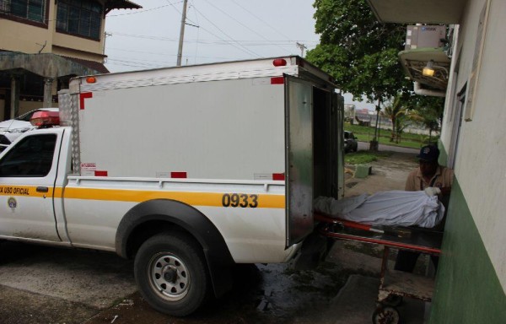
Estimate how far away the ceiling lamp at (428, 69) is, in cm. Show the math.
Edge pixels: (429, 60), (429, 76)
Real size ≈ 37.5 cm
Apparent size = 76 - 60 = 16 px
Focal length ≈ 410 px
Distance from the camera = focal length × real size / apparent size = 410 × 37.5 / 16 = 960.9 cm
